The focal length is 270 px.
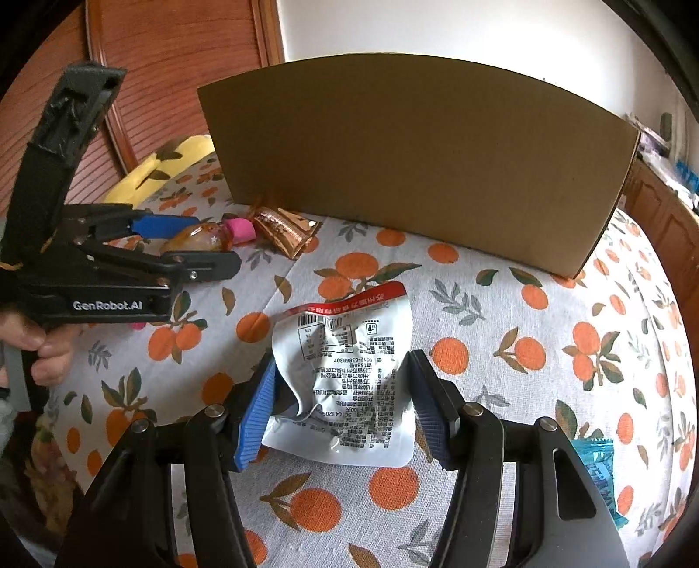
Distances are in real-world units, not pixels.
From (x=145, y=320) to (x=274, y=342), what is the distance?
0.06 m

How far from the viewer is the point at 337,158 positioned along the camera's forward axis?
0.16m

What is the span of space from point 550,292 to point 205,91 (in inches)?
11.44

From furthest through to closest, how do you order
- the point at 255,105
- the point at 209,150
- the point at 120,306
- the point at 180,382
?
the point at 209,150 > the point at 255,105 > the point at 180,382 > the point at 120,306

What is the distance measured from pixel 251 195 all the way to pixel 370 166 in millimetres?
120

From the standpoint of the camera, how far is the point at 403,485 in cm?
8.7

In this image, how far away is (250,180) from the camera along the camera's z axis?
208mm

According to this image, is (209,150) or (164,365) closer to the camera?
(164,365)

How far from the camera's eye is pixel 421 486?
0.281 feet

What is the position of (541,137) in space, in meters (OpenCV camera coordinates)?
(0.102, -0.078, 0.093)

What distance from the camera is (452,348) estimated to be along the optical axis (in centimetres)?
12.7

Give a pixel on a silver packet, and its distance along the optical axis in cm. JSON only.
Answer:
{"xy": [350, 372], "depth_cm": 10.0}

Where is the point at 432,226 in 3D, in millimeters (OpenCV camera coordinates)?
(61, -43, 172)

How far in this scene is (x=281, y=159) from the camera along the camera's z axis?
17.8 cm

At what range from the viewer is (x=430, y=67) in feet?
0.30

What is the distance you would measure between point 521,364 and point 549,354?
2.2 centimetres

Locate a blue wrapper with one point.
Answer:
(599,468)

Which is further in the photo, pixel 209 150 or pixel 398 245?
pixel 209 150

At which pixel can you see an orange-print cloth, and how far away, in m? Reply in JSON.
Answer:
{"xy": [503, 315], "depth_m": 0.135}

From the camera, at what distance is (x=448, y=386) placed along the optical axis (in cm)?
8.3
